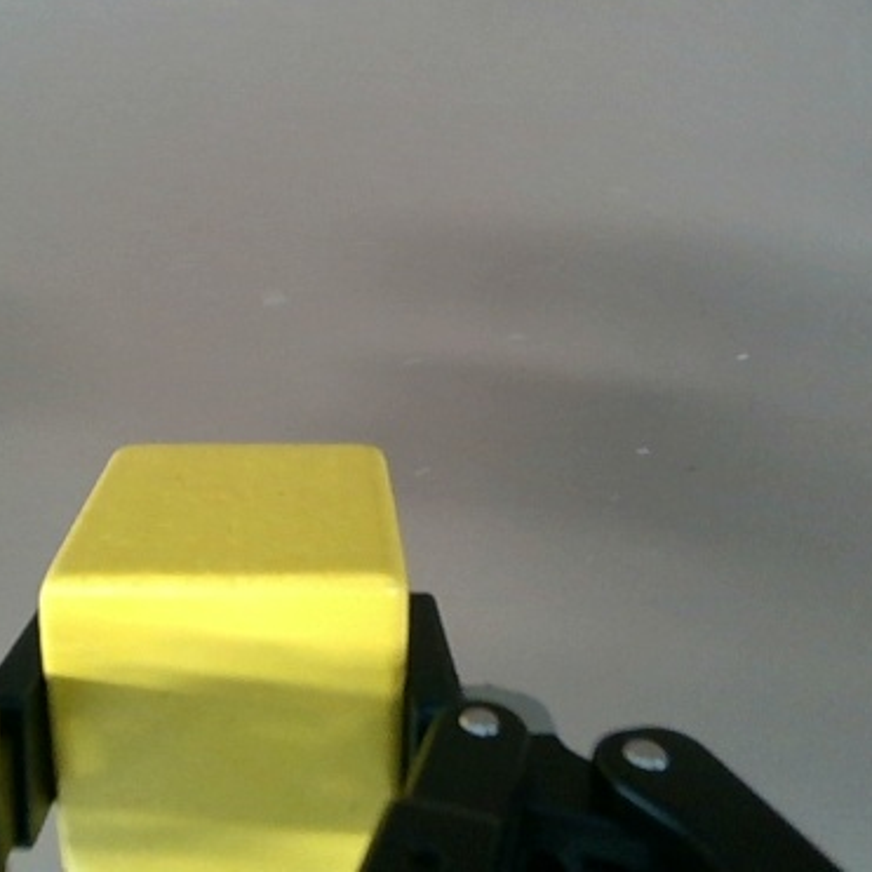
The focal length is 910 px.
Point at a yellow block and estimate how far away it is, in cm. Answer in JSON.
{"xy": [224, 591], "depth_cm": 12.5}
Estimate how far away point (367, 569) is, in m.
0.13
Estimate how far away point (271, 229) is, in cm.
36.6
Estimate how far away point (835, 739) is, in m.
0.42
